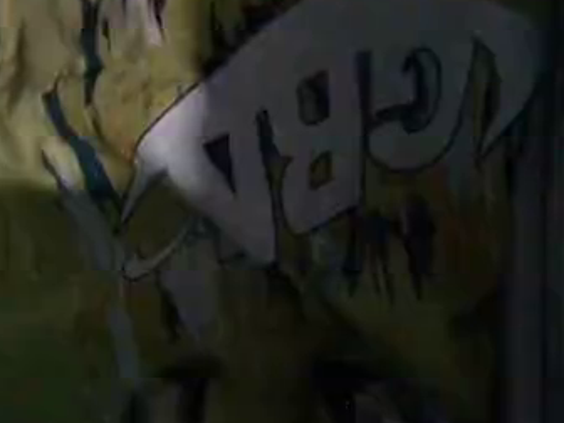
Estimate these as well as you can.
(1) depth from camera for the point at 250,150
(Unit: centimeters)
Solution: 17.1
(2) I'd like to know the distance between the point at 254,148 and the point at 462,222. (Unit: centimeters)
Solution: 6.5
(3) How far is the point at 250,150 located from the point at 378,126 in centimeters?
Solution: 3.9
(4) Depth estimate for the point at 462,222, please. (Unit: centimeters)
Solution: 16.7
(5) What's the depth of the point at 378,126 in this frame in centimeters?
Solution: 17.0
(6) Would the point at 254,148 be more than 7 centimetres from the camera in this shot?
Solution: Yes
